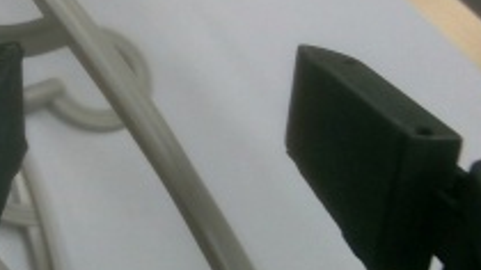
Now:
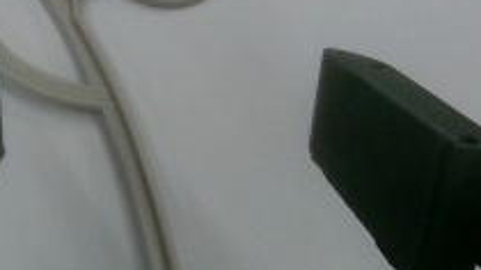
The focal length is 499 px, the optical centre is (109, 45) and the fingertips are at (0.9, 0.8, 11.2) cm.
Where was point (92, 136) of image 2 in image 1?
[17, 251]
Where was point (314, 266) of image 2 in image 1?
out of view
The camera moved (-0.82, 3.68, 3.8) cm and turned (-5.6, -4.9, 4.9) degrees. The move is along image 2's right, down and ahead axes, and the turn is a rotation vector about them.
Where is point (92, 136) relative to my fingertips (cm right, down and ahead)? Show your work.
Same point in image 1: (17, 251)
Lens distortion: small
With the camera's turn undone = (17, 251) rotated by (5.6, 4.9, -4.9) degrees = (78, 199)
Parallax in y = 199 - 136 = 63 px
Pixels from centre = 199 - 45 = 154 px
Depth = (focal length * move down - pixels from centre * move ahead) / parallax = (499 * 3.68 - 154 * 3.8) / 63 = (1836.32 - 585.2) / 63 = 1251.12 / 63 = 19.9 cm
Right of the camera = (x - centre x) * depth / focal length = (92 - 109) * 19.9 / 499 = -0.7 cm
Down from the camera = (y - centre y) * depth / focal length = (136 - 45) * 19.9 / 499 = 3.6 cm
From the fingertips = (right, down, depth) - fingertips = (-0.7, 3.6, 19.9) - (0.9, 0.8, 11.2) = (-1.6, 2.8, 8.7) cm
Would the fingertips close on that exact spot? no
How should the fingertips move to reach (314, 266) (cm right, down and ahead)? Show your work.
Same point in image 1: out of view, so can't triangulate
Estimated depth: about 17.8 cm
Right of the camera = (x - centre x) * depth / focal length = (314 - 109) * 17.8 / 499 = 7.3 cm
Down from the camera = (y - centre y) * depth / focal length = (266 - 45) * 17.8 / 499 = 7.9 cm
From the fingertips = (right, down, depth) - fingertips = (7.3, 7.9, 17.8) - (0.9, 0.8, 11.2) = (6.4, 7.1, 6.6) cm
Would the fingertips close on that exact spot? no
